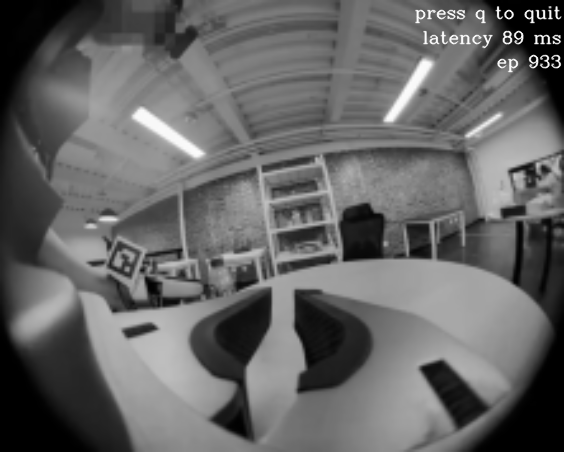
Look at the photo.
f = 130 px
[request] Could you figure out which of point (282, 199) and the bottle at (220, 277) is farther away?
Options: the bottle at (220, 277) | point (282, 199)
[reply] point (282, 199)
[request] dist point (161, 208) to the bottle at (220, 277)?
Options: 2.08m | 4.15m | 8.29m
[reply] 4.15m
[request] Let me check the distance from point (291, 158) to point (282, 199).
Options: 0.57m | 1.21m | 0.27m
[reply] 1.21m
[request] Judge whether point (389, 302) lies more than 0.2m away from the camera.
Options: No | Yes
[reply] Yes
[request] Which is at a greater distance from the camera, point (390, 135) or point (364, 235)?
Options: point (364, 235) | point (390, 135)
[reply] point (390, 135)
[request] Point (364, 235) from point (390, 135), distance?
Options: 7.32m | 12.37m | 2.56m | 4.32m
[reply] 2.56m
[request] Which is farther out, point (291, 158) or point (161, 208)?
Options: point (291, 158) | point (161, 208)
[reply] point (161, 208)
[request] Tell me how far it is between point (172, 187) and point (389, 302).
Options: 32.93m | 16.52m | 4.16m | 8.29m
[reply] 4.16m
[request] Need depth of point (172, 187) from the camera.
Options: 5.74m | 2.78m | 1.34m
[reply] 2.78m
